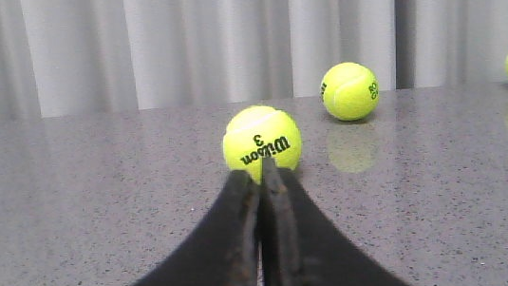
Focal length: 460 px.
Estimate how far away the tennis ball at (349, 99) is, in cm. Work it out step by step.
Real size ≈ 6.6 cm
Endpoints: (349, 63), (349, 120)
Size in the image = 120 - 63 = 57 px
Distance = focal length · real size / size in the image = 460 · 6.6 / 57 = 53.3 cm
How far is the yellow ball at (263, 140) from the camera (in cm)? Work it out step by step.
Real size ≈ 6.5 cm
Endpoints: (224, 156), (297, 127)
Size in the image = √((297 - 224)² + (156 - 127)²) = 79 px
Distance = focal length · real size / size in the image = 460 · 6.5 / 79 = 37.8 cm
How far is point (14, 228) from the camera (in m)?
0.37
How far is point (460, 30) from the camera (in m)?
0.67
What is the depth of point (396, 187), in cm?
37.4
